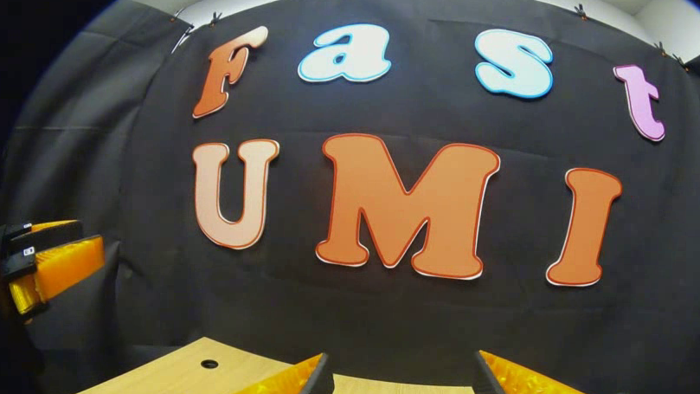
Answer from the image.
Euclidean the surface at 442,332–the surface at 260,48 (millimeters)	915
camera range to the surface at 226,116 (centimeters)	64.1
